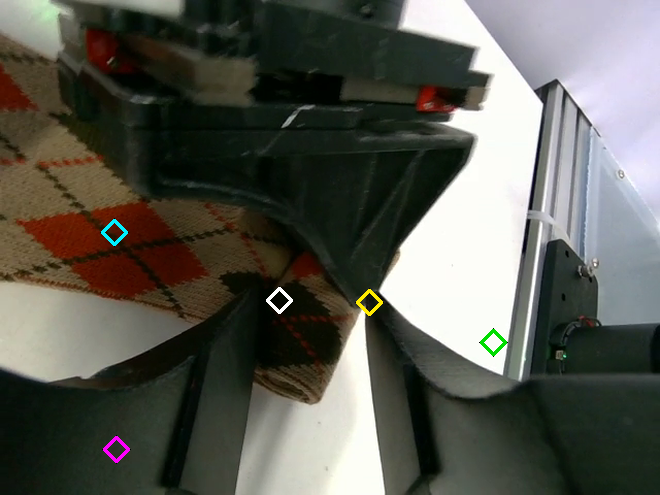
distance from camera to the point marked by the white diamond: 155 millimetres
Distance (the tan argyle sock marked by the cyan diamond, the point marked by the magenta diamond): 101 millimetres
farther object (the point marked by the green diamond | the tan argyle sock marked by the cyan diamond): the point marked by the green diamond
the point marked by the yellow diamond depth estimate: 138 millimetres
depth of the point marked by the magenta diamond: 57 millimetres
